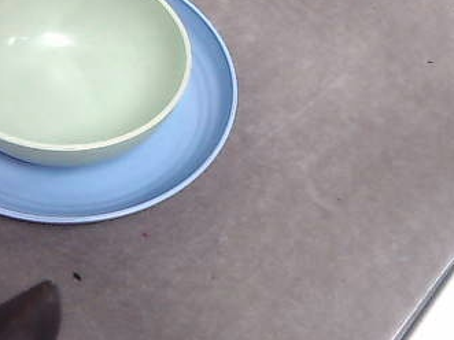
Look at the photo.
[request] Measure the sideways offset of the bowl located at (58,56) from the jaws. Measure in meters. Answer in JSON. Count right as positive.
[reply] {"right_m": -0.154}
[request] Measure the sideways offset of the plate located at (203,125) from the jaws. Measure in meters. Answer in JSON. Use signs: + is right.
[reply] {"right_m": -0.059}
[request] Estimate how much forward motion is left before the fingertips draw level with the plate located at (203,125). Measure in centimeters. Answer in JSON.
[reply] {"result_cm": 28.0}
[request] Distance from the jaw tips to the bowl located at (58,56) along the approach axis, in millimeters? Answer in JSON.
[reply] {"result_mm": 297}
